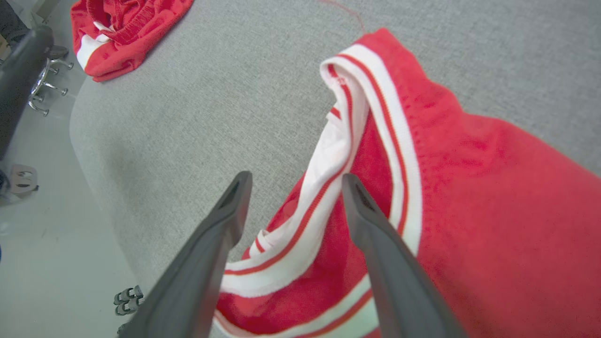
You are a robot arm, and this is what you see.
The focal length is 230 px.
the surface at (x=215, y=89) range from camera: 0.21 meters.
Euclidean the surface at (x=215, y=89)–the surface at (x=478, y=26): 0.20 meters.
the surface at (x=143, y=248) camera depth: 0.20 meters.
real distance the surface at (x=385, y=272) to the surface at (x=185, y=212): 0.17 meters.
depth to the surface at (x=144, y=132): 0.24 meters.
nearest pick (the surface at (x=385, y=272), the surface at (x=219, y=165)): The surface at (x=385, y=272).
